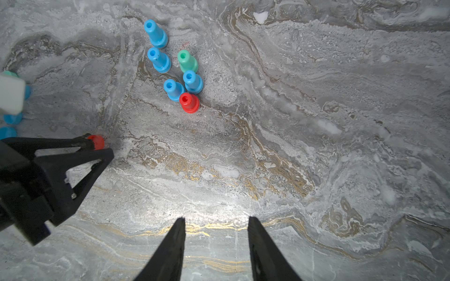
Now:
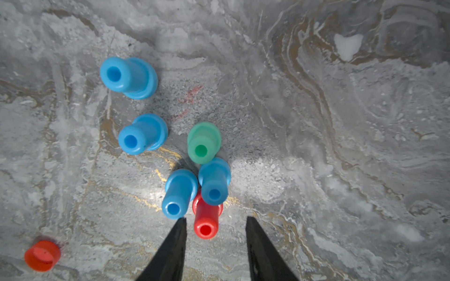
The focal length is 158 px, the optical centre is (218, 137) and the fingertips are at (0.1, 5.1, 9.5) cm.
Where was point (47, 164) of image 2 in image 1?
[109, 87]
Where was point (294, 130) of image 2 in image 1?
[239, 61]
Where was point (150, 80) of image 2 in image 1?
[164, 36]
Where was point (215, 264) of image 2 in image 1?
[196, 153]
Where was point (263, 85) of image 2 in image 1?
[219, 39]
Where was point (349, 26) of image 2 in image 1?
[259, 8]
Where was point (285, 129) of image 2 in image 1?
[233, 60]
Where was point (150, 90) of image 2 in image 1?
[163, 41]
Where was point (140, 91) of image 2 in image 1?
[158, 41]
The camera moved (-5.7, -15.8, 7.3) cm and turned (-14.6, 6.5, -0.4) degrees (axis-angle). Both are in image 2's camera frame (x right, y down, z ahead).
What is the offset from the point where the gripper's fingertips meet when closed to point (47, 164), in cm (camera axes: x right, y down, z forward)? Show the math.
Match in image 1: (109, 87)
Lens distortion: small
Corrected for the turn = (109, 87) rotated by (14.6, -6.5, 0.4) degrees = (63, 28)
Parallax in y = 28 - 164 = -136 px
Pixels from centre = 28 - 137 = -109 px
Depth = (focal length * move down - pixels from centre * move ahead) / parallax = (158 * (-15.8) - (-109) * 7.3) / (-136) = (-2496.4 - (-795.7)) / (-136) = -1700.7 / (-136) = 12.5 cm
Right of the camera = (x - centre x) * depth / focal length = (47 - 218) * 12.5 / 158 = -13.5 cm
Down from the camera = (y - centre y) * depth / focal length = (164 - 137) * 12.5 / 158 = 2.1 cm
From the fingertips = (right, down, depth) - fingertips = (-13.5, 2.1, 12.5) - (0.1, 5.1, 9.5) = (-13.6, -3.0, 3.0) cm
Between the fingers? no
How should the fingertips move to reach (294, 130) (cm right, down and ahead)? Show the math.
Match in image 1: (239, 61)
Lens distortion: small, but non-square pixels can throw off triangulation
Depth by eye ~ 13.2 cm
Right of the camera = (x - centre x) * depth / focal length = (294 - 218) * 13.2 / 158 = 6.3 cm
Down from the camera = (y - centre y) * depth / focal length = (130 - 137) * 13.2 / 158 = -0.6 cm
From the fingertips = (right, down, depth) - fingertips = (6.3, -0.6, 13.2) - (0.1, 5.1, 9.5) = (6.2, -5.7, 3.7) cm
Between the fingers? no
